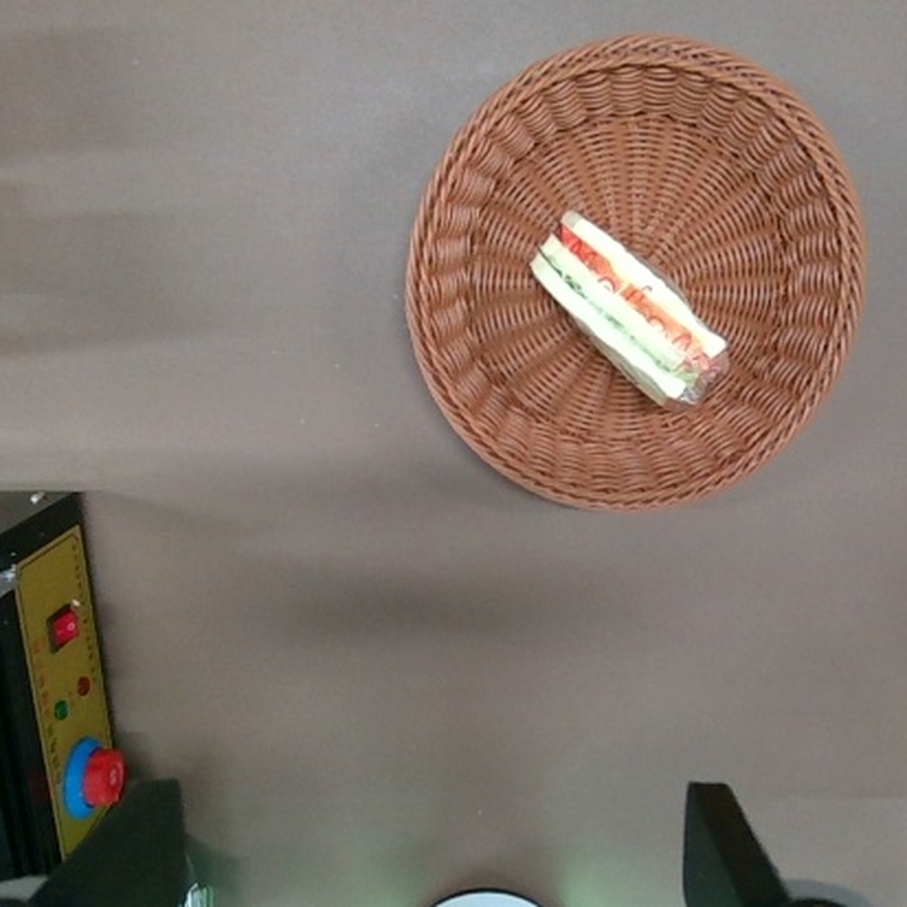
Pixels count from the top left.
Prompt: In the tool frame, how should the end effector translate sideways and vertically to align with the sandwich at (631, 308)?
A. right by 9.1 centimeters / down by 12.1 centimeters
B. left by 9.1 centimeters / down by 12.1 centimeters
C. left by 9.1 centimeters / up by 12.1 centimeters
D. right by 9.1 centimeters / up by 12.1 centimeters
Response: D. right by 9.1 centimeters / up by 12.1 centimeters

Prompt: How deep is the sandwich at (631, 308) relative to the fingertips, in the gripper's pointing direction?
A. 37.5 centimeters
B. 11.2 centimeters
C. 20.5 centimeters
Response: A. 37.5 centimeters

